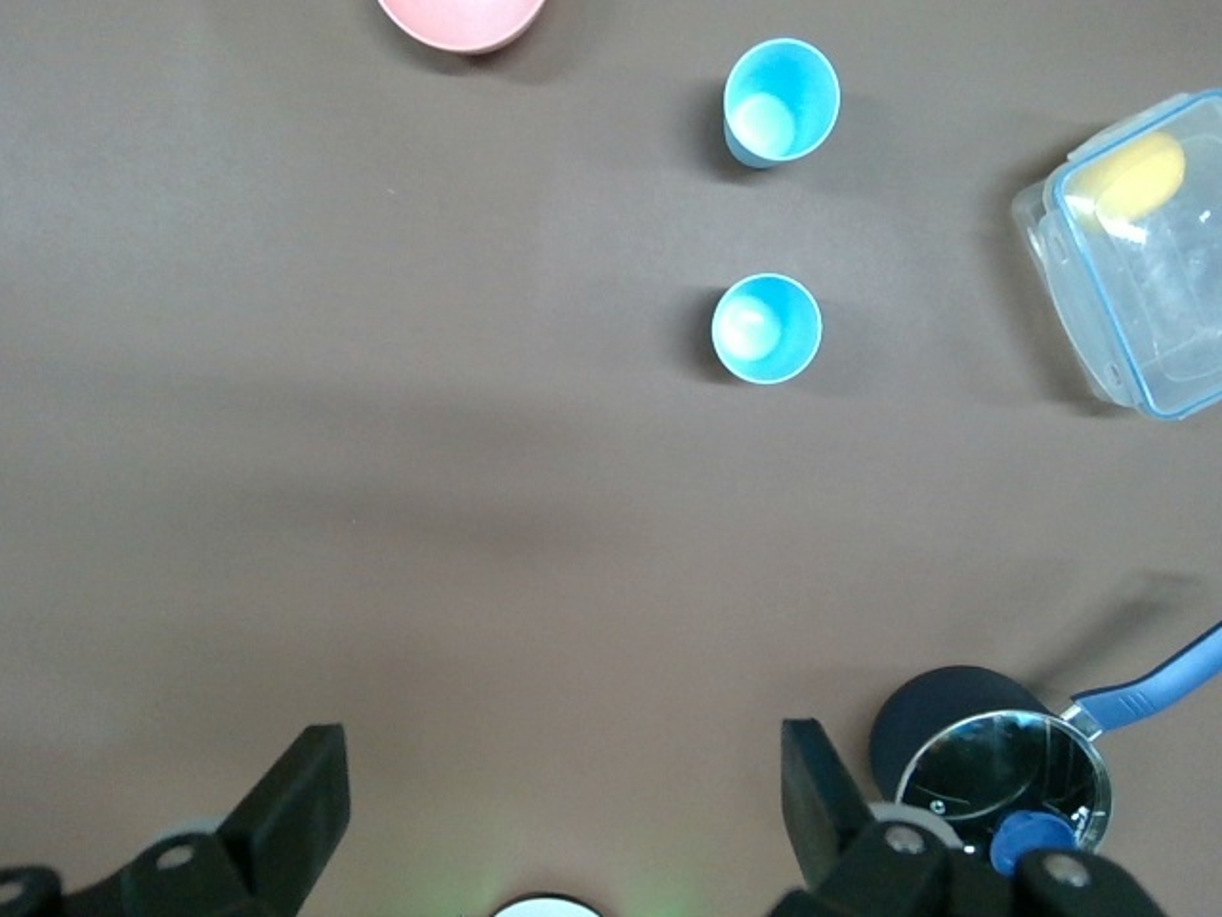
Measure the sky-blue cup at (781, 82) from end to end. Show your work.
Actual span ≈ 8.8 cm
Opposite edges: (781, 39), (781, 161)
Apparent span = 161 - 39 = 122 px
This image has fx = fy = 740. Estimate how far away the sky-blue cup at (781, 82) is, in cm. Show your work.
Distance from the camera = focal length * actual span / apparent span = 740 * 8.8 / 122 = 53.4 cm
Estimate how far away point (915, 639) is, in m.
0.64
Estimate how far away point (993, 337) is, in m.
0.59
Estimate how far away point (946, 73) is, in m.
0.56
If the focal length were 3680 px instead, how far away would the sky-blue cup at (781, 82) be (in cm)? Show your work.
Distance from the camera = focal length * actual span / apparent span = 3680 * 8.8 / 122 = 265.4 cm
